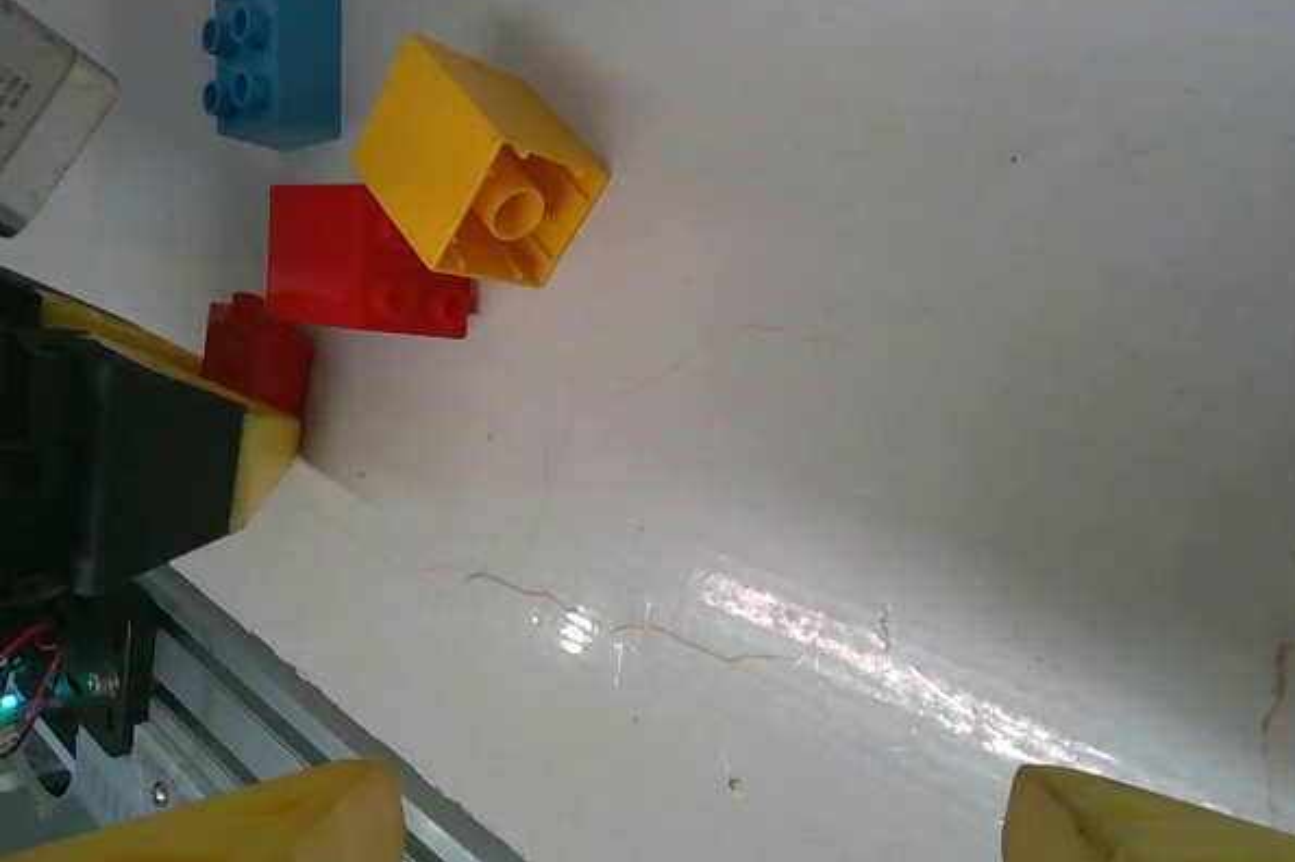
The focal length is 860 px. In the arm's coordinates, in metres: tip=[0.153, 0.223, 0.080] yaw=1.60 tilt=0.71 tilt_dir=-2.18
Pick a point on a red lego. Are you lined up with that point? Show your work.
Red lego: at (344, 271)
Going straight down, the gripper lands at: (925, 668)
Gap right in the picture: about -0.123 m
Gap up in the picture: about 0.078 m
Picture right, in the arm's axes = (cos(yaw), sin(yaw)) = (cos(1.60), sin(1.60)) = (-0.029, 1.000)
Picture up, in the arm's axes = (-sin(yaw), cos(yaw)) = (-1.000, -0.029)
Move = gap right * picture right + gap up * picture up = -0.123 * (-0.029, 1.000) + 0.078 * (-1.000, -0.029) = (-0.074, -0.125) m
Goal = tip + move = (0.153, 0.223) + (-0.074, -0.125) = (0.079, 0.098) m
Length of the move = sqrt((-0.074)^2 + (-0.125)^2) = 0.145 m
Lined up (within 0.02 m)? 0.145 >= 0.02, so no
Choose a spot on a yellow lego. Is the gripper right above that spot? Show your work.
Yellow lego: at (466, 159)
Going straight down, the gripper lands at: (925, 668)
Gap right in the picture: about -0.080 m
Gap up in the picture: about 0.093 m
Picture right, in the arm's axes = (cos(yaw), sin(yaw)) = (cos(1.60), sin(1.60)) = (-0.029, 1.000)
Picture up, in the arm's axes = (-sin(yaw), cos(yaw)) = (-1.000, -0.029)
Move = gap right * picture right + gap up * picture up = -0.080 * (-0.029, 1.000) + 0.093 * (-1.000, -0.029) = (-0.091, -0.083) m
Goal = tip + move = (0.153, 0.223) + (-0.091, -0.083) = (0.062, 0.140) m
Length of the move = sqrt((-0.091)^2 + (-0.083)^2) = 0.123 m
Lined up (within 0.02 m)? 0.123 >= 0.02, so no
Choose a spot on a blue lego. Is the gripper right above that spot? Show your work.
Blue lego: at (273, 35)
Going straight down, the gripper lands at: (925, 668)
Gap right in the picture: about -0.170 m
Gap up in the picture: about 0.145 m
Picture right, in the arm's axes = (cos(yaw), sin(yaw)) = (cos(1.60), sin(1.60)) = (-0.029, 1.000)
Picture up, in the arm's axes = (-sin(yaw), cos(yaw)) = (-1.000, -0.029)
Move = gap right * picture right + gap up * picture up = -0.170 * (-0.029, 1.000) + 0.145 * (-1.000, -0.029) = (-0.140, -0.174) m
Goal = tip + move = (0.153, 0.223) + (-0.140, -0.174) = (0.013, 0.049) m
Length of the move = sqrt((-0.140)^2 + (-0.174)^2) = 0.223 m
Lined up (within 0.02 m)? 0.223 >= 0.02, so no
